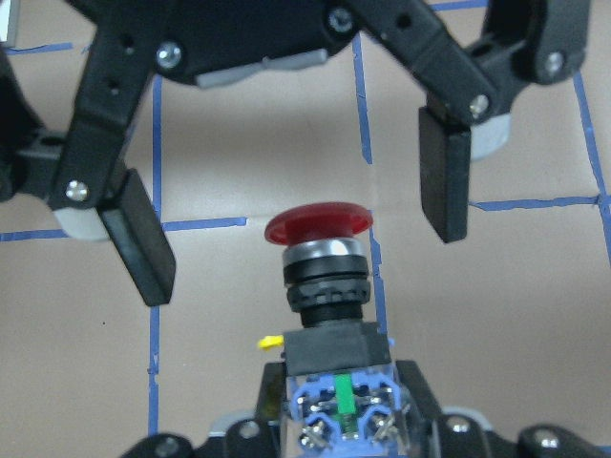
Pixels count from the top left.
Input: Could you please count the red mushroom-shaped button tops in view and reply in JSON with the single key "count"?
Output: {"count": 1}
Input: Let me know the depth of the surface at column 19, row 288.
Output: From where the picture was taken, the surface at column 19, row 288 is about 0.492 meters away.
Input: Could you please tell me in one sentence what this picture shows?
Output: Black gripper fingers reach in from the top of the view, near a red mushroom-shaped push button with a metal collar and a black and clear base held by another black gripper at the bottom, above a beige surface marked with blue lines.
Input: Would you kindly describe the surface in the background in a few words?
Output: Plain beige surface with blue tape lines
